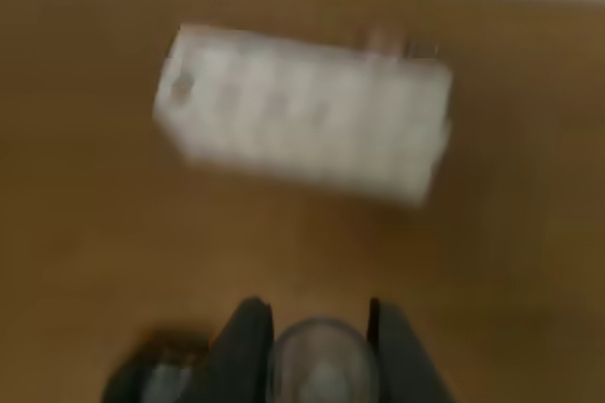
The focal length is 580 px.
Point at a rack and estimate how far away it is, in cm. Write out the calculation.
Pixel: (306, 114)
Endpoints: (161, 77), (449, 134)
Size in the image = √((449 − 161)² + (134 − 77)²) = 294 px
Physical size ≈ 18.4 cm
Depth = focal length × physical size / size in the image = 580 × 18.4 / 294 = 36.3 cm
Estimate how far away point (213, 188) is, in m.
0.433
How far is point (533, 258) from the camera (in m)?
0.399
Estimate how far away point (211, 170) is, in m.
0.438
